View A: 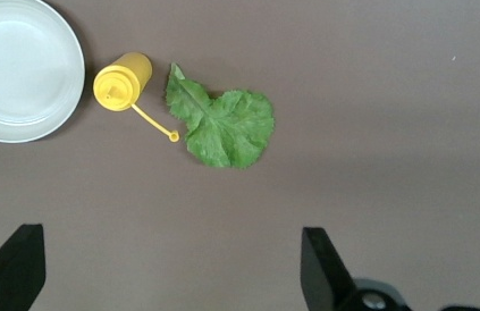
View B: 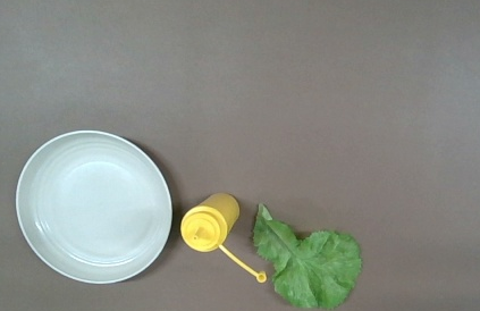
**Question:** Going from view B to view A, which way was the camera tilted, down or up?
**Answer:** down

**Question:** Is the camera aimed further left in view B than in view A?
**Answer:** yes

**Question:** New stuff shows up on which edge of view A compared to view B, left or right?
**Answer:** right

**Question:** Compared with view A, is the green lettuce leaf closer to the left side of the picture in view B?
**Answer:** no

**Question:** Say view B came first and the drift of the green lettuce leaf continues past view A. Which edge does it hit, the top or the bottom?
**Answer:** the top

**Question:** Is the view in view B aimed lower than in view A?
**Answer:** no

